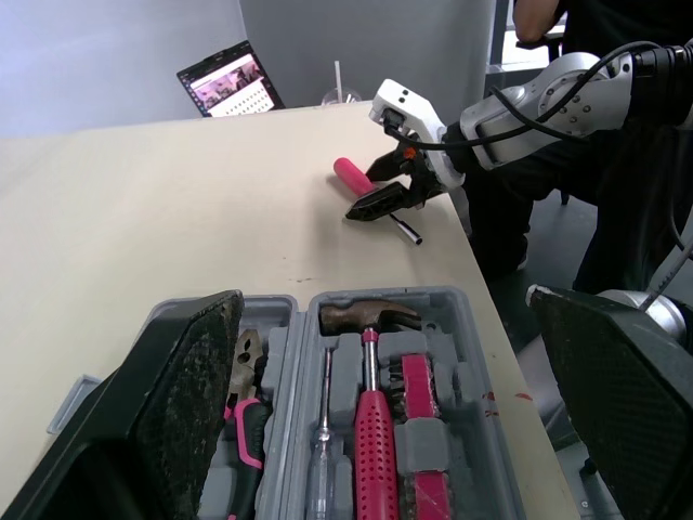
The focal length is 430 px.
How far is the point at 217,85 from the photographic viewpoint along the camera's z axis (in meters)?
1.01

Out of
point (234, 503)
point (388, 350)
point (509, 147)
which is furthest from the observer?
point (509, 147)

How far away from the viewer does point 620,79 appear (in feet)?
0.98

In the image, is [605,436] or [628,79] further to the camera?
[628,79]

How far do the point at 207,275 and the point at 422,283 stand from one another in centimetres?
19.0

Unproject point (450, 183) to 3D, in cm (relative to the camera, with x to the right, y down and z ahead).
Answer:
(9.5, -7.3, 39.3)

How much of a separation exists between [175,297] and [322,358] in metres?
0.16

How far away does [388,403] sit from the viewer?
0.833 feet

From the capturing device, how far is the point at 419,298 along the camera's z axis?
313 mm

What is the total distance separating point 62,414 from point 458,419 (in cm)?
24.7

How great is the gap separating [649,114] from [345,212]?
0.870 ft

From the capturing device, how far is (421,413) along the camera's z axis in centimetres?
24.1

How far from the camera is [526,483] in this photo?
8.74 inches

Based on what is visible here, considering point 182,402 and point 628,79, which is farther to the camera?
point 628,79

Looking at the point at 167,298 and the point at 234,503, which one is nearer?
the point at 234,503

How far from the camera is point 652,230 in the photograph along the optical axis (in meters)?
0.82

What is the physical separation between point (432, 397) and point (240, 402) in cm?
11.4

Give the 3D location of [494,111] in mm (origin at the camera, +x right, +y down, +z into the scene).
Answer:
(120, -125, 349)

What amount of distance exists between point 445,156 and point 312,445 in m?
0.27

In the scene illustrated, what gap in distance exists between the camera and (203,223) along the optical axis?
0.45 meters

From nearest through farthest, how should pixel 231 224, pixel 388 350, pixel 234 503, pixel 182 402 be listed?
pixel 182 402, pixel 234 503, pixel 388 350, pixel 231 224

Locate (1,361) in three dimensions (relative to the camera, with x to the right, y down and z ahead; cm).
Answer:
(-26.7, 7.6, 32.4)

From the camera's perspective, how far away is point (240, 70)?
42.10 inches
